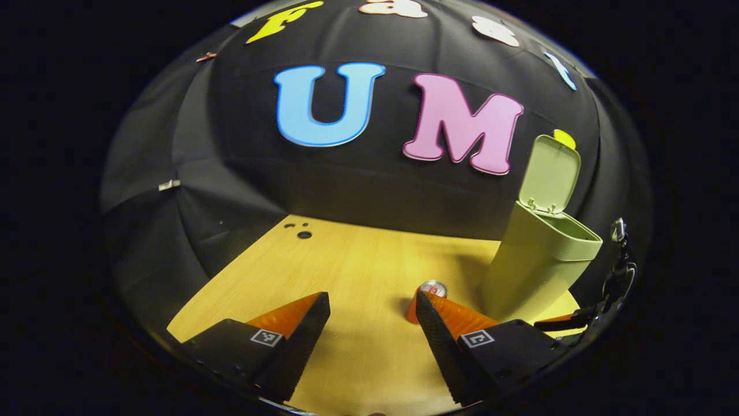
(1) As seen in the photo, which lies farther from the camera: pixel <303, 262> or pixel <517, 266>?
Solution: pixel <303, 262>
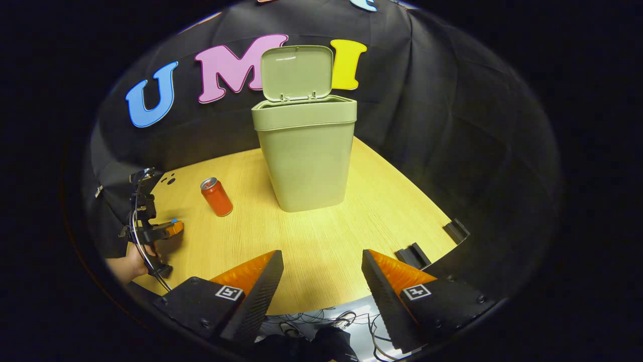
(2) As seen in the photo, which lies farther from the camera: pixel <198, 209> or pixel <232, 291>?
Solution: pixel <198, 209>
